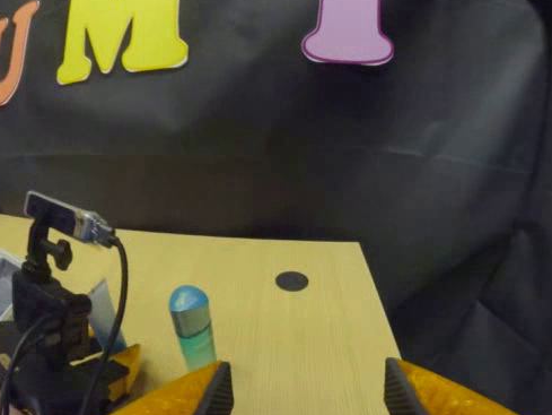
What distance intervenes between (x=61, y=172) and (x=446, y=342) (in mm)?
1151

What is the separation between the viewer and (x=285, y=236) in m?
0.815

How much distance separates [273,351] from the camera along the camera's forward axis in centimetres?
48.8

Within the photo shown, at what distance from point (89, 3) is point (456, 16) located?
2.527 feet

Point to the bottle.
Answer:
(193, 326)

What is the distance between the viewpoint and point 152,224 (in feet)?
2.733

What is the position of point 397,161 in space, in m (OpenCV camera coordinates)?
(0.245, -0.110, 0.718)

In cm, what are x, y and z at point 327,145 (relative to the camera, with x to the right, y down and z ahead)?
(10.1, -14.1, 71.9)

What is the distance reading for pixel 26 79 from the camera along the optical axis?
0.717 metres

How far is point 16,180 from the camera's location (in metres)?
0.776

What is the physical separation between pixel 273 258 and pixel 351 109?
0.362m

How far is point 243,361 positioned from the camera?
466 millimetres

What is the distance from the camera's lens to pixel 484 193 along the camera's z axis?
0.730 meters

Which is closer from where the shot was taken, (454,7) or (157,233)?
(454,7)

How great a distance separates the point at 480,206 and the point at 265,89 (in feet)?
1.766

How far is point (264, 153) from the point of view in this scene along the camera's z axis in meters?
0.737
